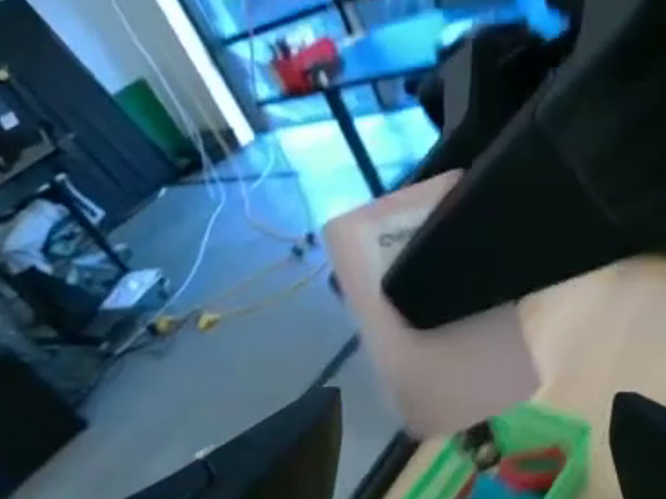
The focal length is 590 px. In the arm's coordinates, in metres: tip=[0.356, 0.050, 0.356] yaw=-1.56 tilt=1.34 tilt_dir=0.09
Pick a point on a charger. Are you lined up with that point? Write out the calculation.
Charger: at (441, 334)
Going straight down, the gripper lands at: (473, 415)
Error right in the picture ≈ -0.001 m
Error up in the picture ≈ 0.008 m
Picture right, in the arm's axes = (cos(yaw), sin(yaw)) = (cos(-1.56), sin(-1.56)) = (0.011, -1.000)
Picture up, in the arm's axes = (-sin(yaw), cos(yaw)) = (1.000, 0.011)
Move = error right * picture right + error up * picture up = -0.001 * (0.011, -1.000) + 0.008 * (1.000, 0.011) = (0.008, 0.001) m
Target = tip + move = (0.356, 0.050) + (0.008, 0.001) = (0.364, 0.051) m
Distance to move = sqrt(0.008^2 + 0.001^2) = 0.008 m
Lined up (within 0.02 m)? 0.008 < 0.02, so yes
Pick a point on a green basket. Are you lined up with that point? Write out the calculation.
Green basket: at (496, 492)
Going straight down, the gripper lands at: (473, 415)
Error right in the picture ≈ -0.054 m (as if seen from straight overhead; perspective puts the point's pixel right of the landing spot)
Error up in the picture ≈ 0.241 m (as if seen from straight overhead; perspective puts the point's pixel below the landing spot)
Picture right, in the arm's axes = (cos(yaw), sin(yaw)) = (cos(-1.56), sin(-1.56)) = (0.011, -1.000)
Picture up, in the arm's axes = (-sin(yaw), cos(yaw)) = (1.000, 0.011)
Move = error right * picture right + error up * picture up = -0.054 * (0.011, -1.000) + 0.241 * (1.000, 0.011) = (0.240, 0.057) m
Target = tip + move = (0.356, 0.050) + (0.240, 0.057) = (0.596, 0.107) m
Distance to move = sqrt(0.240^2 + 0.057^2) = 0.247 m
Lined up (within 0.02 m)? 0.247 >= 0.02, so no
